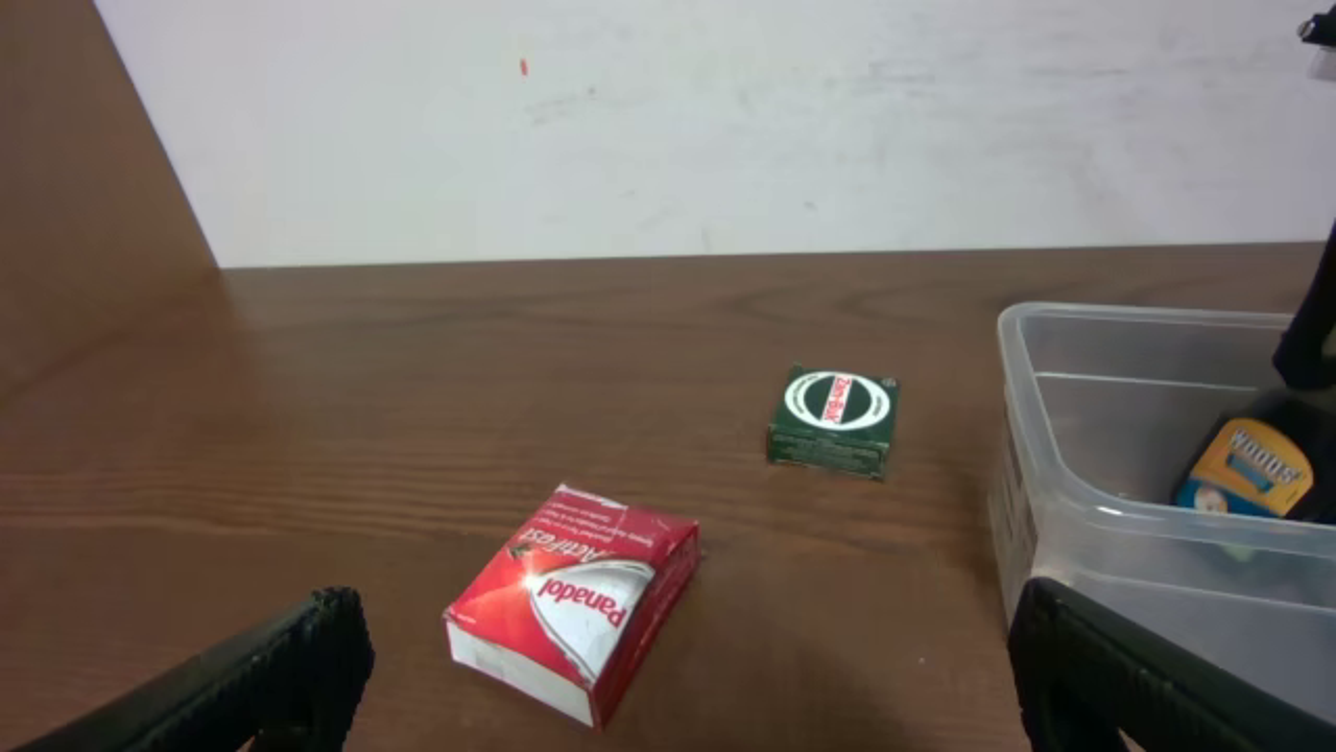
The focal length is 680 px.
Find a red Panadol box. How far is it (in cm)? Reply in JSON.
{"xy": [554, 619], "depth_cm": 25.2}
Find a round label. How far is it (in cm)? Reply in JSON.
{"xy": [838, 400], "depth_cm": 36.9}
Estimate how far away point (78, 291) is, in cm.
56.0
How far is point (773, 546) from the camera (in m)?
0.322
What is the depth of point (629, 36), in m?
0.526
